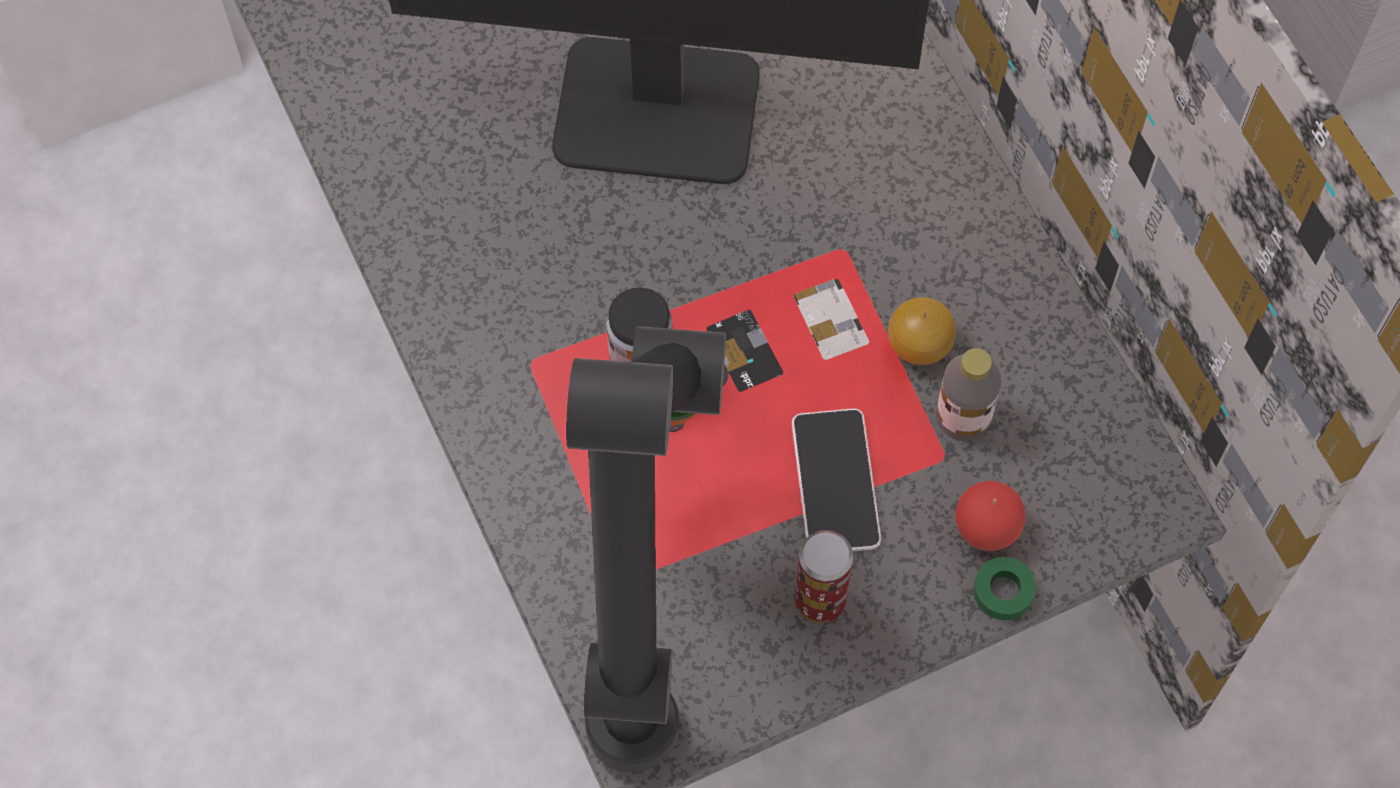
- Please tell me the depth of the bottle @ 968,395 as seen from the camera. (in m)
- Around 2.47 meters
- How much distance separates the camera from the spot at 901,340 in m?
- Around 2.55 meters
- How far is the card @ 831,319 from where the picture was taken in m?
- Around 2.62 meters
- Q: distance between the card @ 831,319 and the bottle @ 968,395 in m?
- Around 0.22 meters
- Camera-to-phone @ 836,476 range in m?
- Around 2.53 meters
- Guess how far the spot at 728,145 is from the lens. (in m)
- Around 2.70 meters
